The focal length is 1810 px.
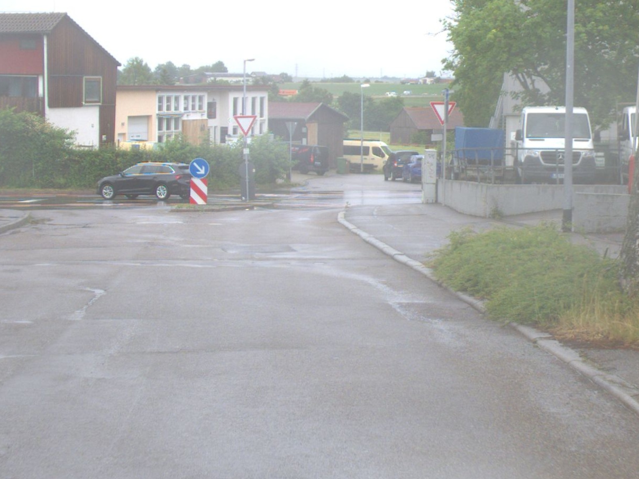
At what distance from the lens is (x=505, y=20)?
177ft

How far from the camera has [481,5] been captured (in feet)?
192

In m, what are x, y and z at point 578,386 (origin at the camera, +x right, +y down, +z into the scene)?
(1.78, 1.01, 12.43)

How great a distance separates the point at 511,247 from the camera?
20.7m

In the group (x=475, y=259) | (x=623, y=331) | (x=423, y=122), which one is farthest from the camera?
(x=423, y=122)

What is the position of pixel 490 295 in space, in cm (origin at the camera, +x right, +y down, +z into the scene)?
(182, 59, 1934)

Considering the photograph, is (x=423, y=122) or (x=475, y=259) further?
(x=423, y=122)

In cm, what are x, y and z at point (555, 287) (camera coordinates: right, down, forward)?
(217, 44, 1665)

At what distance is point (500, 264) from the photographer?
1998cm

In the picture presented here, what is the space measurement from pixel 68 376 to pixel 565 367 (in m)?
3.69

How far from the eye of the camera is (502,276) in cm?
1930

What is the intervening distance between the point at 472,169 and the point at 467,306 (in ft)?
98.9

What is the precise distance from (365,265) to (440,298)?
5409 millimetres

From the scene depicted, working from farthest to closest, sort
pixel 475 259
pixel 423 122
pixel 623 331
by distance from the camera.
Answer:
pixel 423 122
pixel 475 259
pixel 623 331

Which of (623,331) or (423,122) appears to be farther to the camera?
(423,122)

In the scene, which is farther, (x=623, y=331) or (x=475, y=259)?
(x=475, y=259)

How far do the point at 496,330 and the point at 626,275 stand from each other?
4.11ft

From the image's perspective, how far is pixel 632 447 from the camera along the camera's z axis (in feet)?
33.1

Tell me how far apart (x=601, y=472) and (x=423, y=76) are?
48.0 m

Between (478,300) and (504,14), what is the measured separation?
35.8m

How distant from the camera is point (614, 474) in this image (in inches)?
359

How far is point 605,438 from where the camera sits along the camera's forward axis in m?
10.2

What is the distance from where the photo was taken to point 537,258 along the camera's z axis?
2014 cm
